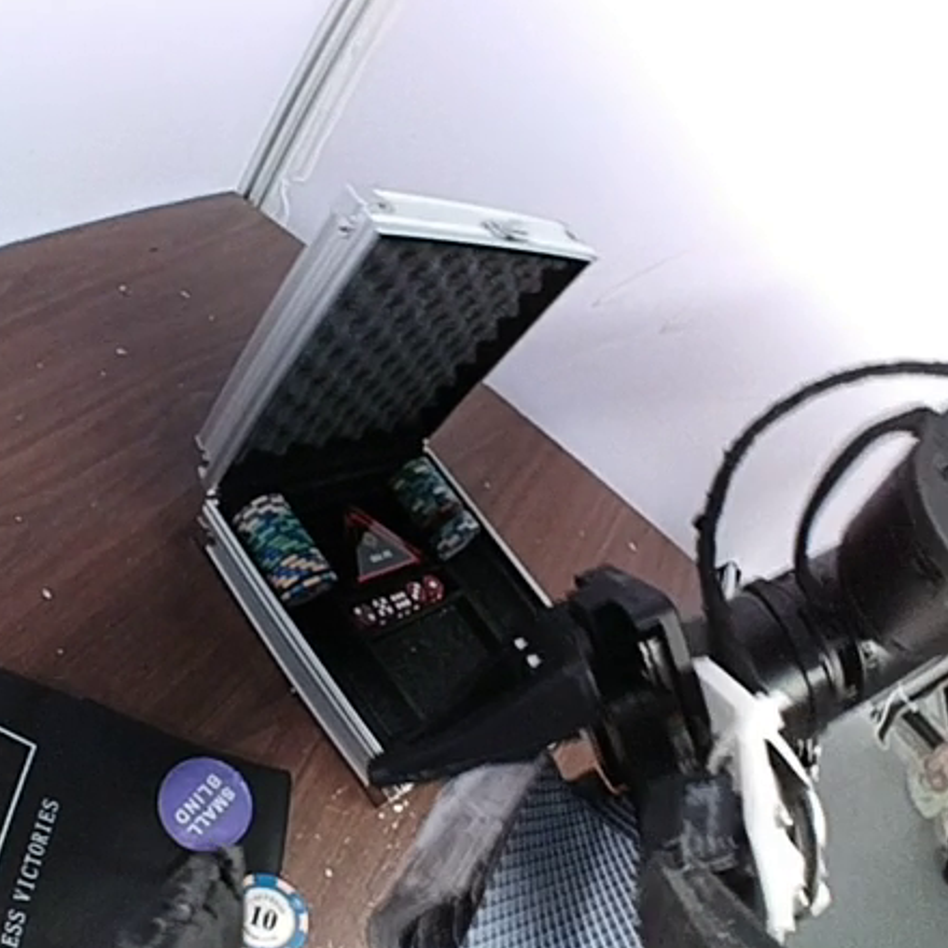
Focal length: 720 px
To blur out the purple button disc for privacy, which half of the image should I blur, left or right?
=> left
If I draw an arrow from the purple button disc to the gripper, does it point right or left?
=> right
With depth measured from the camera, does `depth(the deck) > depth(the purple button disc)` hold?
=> no
